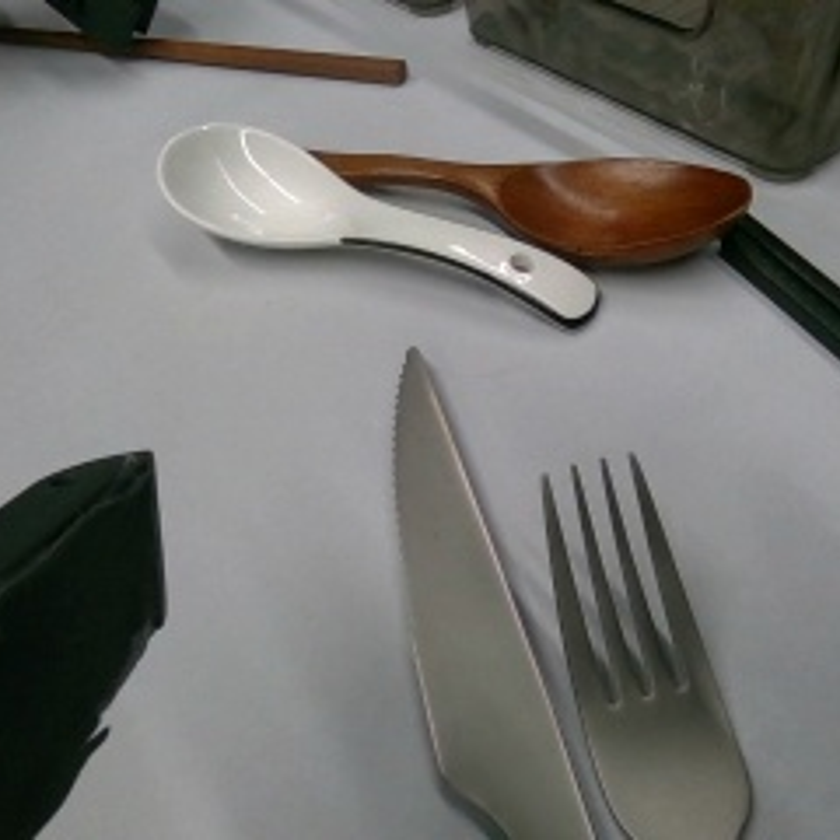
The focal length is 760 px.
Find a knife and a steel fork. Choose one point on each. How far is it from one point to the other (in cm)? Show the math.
Knife: at (491, 722), depth ≈ 12.7 cm
Steel fork: at (663, 740), depth ≈ 12.3 cm
Offset in the image plane ≈ 2.8 cm
Depth offset = 12.7 - 12.3 = 0.4 cm
Straight-line distance = √(offset in the image plane² + depth offset²) = √(2.8² + 0.4²) = 2.8 cm
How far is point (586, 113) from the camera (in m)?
0.247
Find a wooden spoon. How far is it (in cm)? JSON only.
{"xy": [614, 211], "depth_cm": 19.2}
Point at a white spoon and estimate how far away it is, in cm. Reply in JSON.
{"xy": [243, 183], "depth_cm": 22.4}
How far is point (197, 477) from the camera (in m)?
0.172
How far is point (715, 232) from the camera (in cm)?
18.3
